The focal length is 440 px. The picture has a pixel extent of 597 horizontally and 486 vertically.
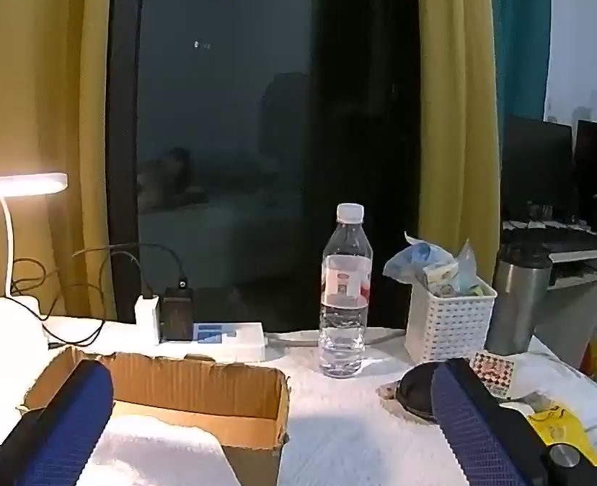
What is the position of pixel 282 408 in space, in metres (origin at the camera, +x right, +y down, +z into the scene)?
(-0.014, 0.161, 0.413)

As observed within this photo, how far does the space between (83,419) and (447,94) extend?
42.92 inches

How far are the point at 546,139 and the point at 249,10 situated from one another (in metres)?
1.237

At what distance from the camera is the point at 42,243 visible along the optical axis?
0.683m

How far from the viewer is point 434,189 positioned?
1080 millimetres

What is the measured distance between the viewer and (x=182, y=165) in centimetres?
97.1

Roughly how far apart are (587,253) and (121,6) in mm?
1519

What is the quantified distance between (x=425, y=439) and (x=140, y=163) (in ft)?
2.602

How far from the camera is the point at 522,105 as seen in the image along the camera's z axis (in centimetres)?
148.5

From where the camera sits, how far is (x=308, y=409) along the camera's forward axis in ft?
1.657

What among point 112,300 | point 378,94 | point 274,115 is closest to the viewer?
point 112,300

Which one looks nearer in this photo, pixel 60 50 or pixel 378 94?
pixel 60 50

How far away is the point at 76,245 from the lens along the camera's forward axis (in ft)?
2.443

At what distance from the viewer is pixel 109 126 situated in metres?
0.860

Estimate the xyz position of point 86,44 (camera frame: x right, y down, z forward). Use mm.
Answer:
(-337, -321, 607)

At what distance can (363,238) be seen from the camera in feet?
1.757

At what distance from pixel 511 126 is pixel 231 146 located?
1048 millimetres

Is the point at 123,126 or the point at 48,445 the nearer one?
the point at 48,445

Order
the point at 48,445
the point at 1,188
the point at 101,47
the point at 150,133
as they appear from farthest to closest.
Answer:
the point at 150,133 > the point at 101,47 > the point at 1,188 > the point at 48,445

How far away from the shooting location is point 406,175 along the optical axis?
1.195 m

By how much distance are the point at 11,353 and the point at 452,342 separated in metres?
0.613

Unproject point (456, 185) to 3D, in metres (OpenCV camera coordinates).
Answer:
(0.403, -0.145, 1.075)

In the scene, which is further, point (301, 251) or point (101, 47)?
point (301, 251)
